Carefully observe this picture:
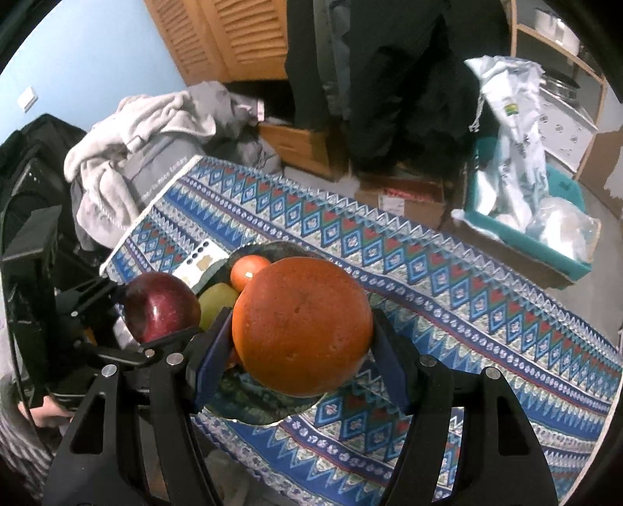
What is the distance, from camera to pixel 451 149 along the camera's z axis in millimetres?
432

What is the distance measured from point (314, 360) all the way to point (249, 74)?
0.859 metres

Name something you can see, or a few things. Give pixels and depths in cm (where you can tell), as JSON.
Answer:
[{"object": "green fruit", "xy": [216, 304]}, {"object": "orange", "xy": [302, 325], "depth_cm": 9.1}]

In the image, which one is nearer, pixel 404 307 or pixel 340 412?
pixel 340 412

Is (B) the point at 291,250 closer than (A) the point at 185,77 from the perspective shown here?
Yes

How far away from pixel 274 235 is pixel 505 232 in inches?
16.38

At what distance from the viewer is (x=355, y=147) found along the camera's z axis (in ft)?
1.611

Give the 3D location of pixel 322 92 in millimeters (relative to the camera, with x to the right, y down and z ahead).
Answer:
(51, -374, 472)

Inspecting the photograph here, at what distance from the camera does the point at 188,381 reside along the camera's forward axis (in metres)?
0.067

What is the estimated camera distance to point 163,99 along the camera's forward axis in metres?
0.454

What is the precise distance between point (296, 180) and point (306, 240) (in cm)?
64.5

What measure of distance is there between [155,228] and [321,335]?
0.504 meters

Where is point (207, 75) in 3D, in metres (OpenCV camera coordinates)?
(-0.381, -0.718, 0.730)

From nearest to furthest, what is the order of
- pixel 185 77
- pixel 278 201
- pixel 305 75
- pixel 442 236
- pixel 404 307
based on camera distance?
pixel 404 307 < pixel 442 236 < pixel 278 201 < pixel 305 75 < pixel 185 77

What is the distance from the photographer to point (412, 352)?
0.077 m

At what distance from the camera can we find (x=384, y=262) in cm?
31.2

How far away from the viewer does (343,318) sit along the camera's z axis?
9.5cm

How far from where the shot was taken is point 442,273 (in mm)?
272
